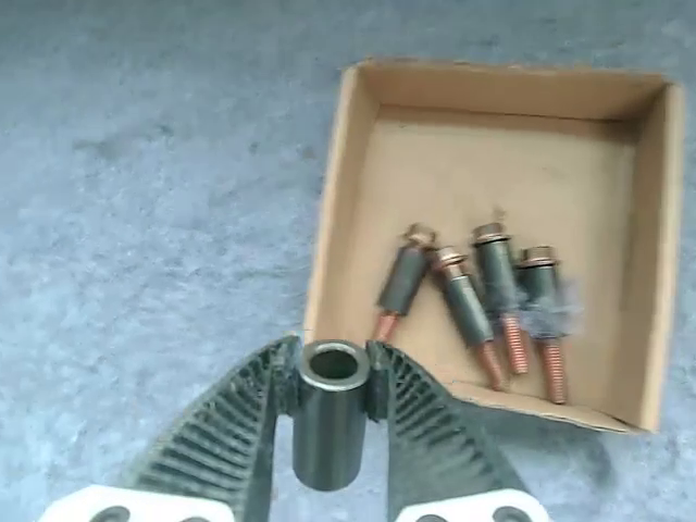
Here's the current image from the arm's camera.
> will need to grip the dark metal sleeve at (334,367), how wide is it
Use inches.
That'd be about 0.7 in.
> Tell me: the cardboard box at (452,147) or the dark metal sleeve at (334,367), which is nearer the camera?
The dark metal sleeve.
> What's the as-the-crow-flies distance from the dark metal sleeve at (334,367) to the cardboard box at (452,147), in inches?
Around 7.1 in, point to point.
